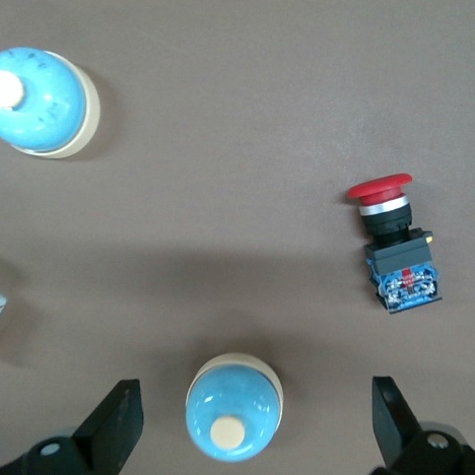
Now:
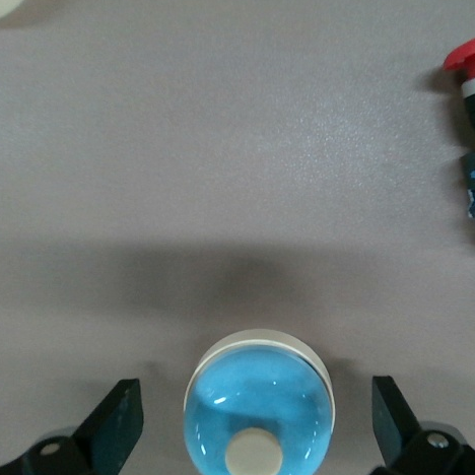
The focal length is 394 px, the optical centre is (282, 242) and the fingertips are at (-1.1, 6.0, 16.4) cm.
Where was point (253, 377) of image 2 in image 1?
[229, 385]
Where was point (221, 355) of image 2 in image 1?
[211, 370]
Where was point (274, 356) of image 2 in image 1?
[243, 372]
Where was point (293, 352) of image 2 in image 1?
[255, 369]
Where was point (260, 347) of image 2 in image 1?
[234, 366]
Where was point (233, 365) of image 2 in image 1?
[218, 377]
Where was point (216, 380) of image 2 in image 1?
[207, 386]
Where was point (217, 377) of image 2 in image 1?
[208, 384]
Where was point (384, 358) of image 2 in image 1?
[316, 372]
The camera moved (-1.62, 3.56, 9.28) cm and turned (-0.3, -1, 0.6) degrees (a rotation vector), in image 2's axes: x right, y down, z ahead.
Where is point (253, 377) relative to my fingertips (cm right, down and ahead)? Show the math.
In image 1: (229, 385)
Lens distortion: small, but the shift is too small to rely on once the turn is undone
Estimated depth ≈ 14.1 cm
Right of the camera = (x - centre x) × depth / focal length = (253 - 282) × 14.1 / 394 = -1.0 cm
Down from the camera = (y - centre y) × depth / focal length = (377 - 242) × 14.1 / 394 = 4.8 cm
Offset = (right, down, depth) - fingertips = (-1.0, 4.8, 14.1) - (-1.1, 6.0, 16.4) = (0.1, -1.2, -2.3) cm
If I closed now, would that point be between the fingertips? maybe
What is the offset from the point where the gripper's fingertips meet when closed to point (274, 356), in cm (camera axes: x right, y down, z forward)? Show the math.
In image 1: (243, 372)
Lens distortion: small
Corrected for the turn = (243, 372) rotated by (0.3, 1, -0.6) degrees = (251, 370)
Parallax in x = 251 - 274 = -23 px
Pixels from centre = 251 - 282 = -31 px
Depth = (focal length × move right - pixels from centre × move ahead) / parallax = (394 × (-1.62) - (-31) × 9.28) / (-23) = (-638.28 - (-287.68)) / (-23) = -350.6 / (-23) = 15.2 cm
Right of the camera = (x - centre x) × depth / focal length = (274 - 282) × 15.2 / 394 = -0.3 cm
Down from the camera = (y - centre y) × depth / focal length = (356 - 242) × 15.2 / 394 = 4.4 cm
Offset = (right, down, depth) - fingertips = (-0.3, 4.4, 15.2) - (-1.1, 6.0, 16.4) = (0.8, -1.6, -1.2) cm
If I closed now, would that point be between the fingertips? maybe
